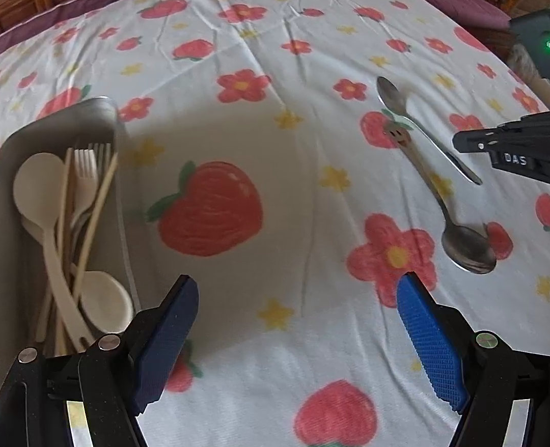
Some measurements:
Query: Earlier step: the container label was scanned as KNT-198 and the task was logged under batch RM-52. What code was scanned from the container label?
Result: The container label was scanned as KNT-198.
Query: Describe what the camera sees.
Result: A white tablecloth printed with red and yellow shapes covers a table. A grey container of pale utensils sits on the left, and two metal utensils lie on the cloth at the upper right. Dark gripper parts show along the bottom edge, and another dark mechanical part shows at the right edge.
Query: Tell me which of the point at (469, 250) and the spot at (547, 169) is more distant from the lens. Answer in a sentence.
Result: Out of the point at (469, 250) and the spot at (547, 169), the one further from the camera is the point at (469, 250).
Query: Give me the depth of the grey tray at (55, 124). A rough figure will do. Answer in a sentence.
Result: The depth of the grey tray at (55, 124) is 204 millimeters.
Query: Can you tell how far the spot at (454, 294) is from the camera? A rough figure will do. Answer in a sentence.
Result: Relative to the camera, the spot at (454, 294) sits at a depth of 194 millimeters.
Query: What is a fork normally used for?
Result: Picking up and eating food
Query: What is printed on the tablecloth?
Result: Strawberries and flowers
